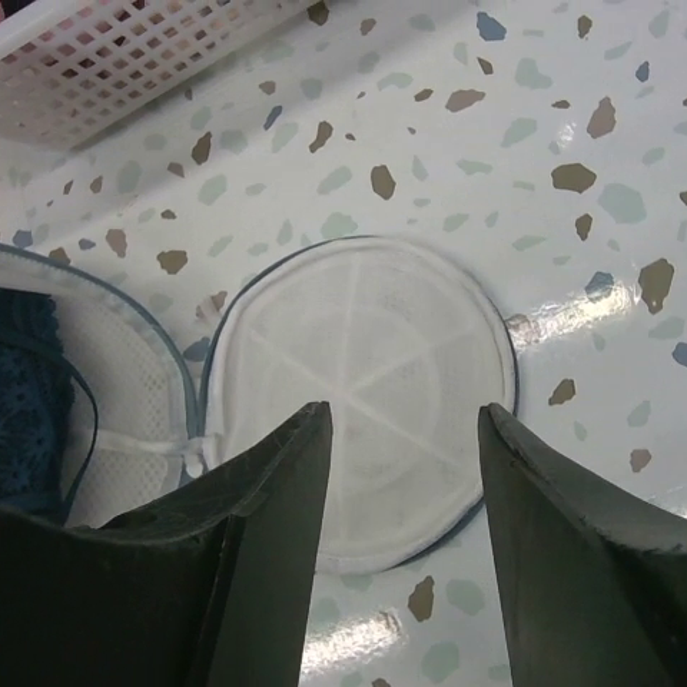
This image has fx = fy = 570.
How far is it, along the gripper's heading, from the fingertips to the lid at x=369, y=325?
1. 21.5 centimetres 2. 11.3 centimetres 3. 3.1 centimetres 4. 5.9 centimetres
2
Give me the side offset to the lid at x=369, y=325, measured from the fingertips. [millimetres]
Left: 18 millimetres
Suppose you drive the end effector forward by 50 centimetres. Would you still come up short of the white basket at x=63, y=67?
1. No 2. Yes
1
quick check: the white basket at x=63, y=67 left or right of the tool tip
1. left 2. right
1
